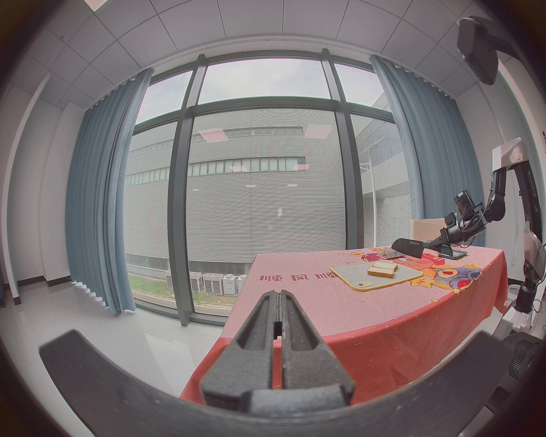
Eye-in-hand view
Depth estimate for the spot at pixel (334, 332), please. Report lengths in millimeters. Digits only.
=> 180
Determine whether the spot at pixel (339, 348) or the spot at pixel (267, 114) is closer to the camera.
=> spot at pixel (339, 348)
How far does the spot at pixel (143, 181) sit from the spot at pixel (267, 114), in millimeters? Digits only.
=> 1371
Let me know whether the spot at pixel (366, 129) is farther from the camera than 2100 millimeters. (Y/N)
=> N.
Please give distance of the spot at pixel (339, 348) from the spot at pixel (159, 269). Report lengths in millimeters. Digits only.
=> 1578
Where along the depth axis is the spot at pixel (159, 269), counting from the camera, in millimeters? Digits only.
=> 1168
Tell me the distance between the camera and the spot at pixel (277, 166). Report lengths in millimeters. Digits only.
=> 1194
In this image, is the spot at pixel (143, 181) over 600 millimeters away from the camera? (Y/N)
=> Y.
